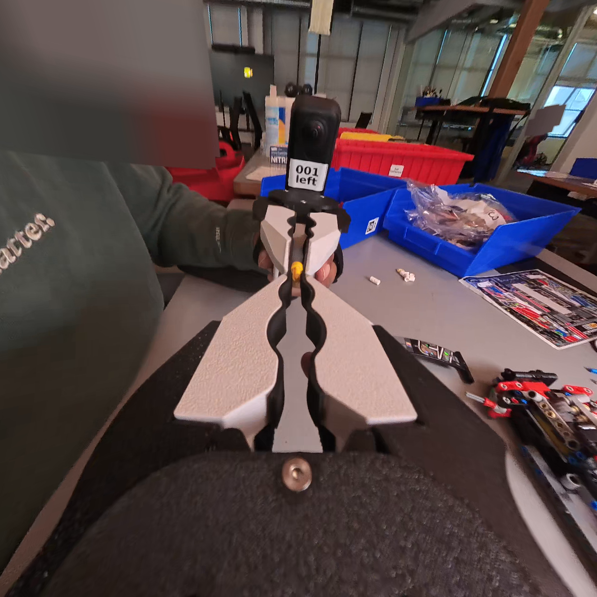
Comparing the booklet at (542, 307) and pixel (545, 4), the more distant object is pixel (545, 4).
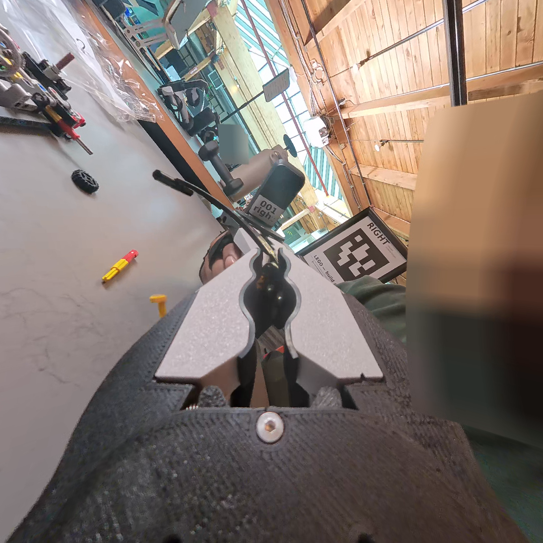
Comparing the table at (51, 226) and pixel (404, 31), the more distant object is pixel (404, 31).
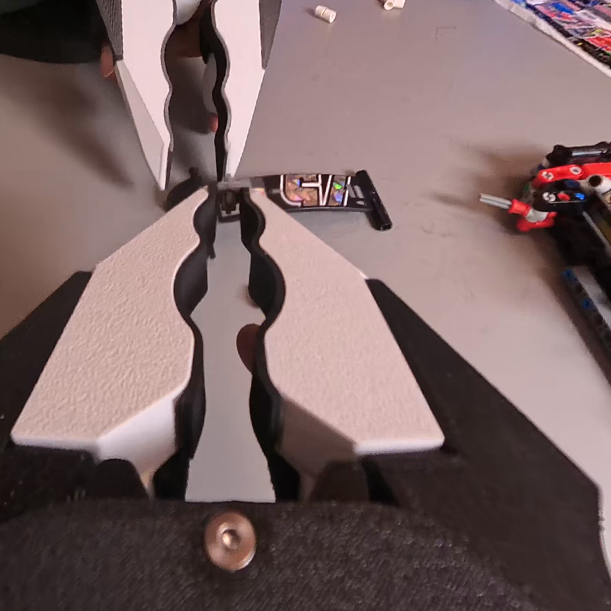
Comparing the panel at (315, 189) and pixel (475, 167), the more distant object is pixel (475, 167).
